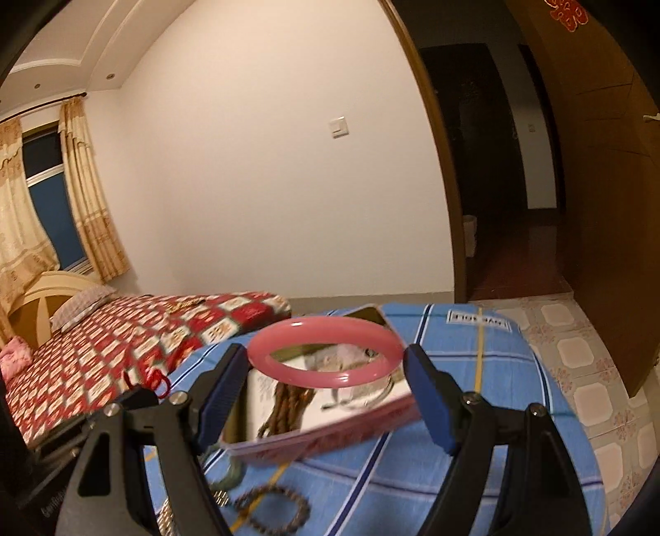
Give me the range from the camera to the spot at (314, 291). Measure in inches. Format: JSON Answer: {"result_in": 64.7}
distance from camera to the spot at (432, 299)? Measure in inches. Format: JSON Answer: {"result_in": 53.4}
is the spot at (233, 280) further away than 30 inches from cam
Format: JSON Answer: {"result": true}
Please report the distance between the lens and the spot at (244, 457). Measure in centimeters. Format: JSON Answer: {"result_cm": 19.0}
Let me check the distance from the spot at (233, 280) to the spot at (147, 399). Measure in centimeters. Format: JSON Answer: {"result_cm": 185.7}
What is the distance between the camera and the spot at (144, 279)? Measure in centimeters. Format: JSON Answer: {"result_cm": 201.3}
